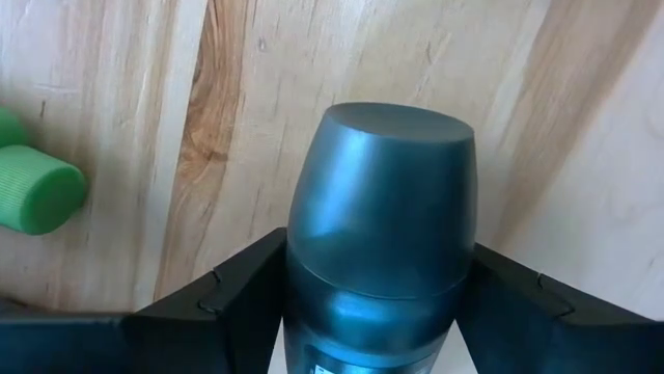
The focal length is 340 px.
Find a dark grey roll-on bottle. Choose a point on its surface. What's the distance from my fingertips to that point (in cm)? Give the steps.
Where the fingertips would meet: at (365, 249), depth ≈ 11.0 cm
Dark grey roll-on bottle: at (381, 222), depth ≈ 6.6 cm
Forward = object depth − fingertip depth = 6.6 − 11.0 = -4.4 cm
Right of the fingertips ≈ -0.1 cm
Down from the fingertips ≈ -1.3 cm
Straight-line distance = √(forward² + right² + down²) = √((-4.4)² + (-0.1)² + (-1.3)²) = 4.6 cm
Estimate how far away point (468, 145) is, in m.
0.07
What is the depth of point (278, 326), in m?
0.09
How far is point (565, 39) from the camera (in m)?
0.09
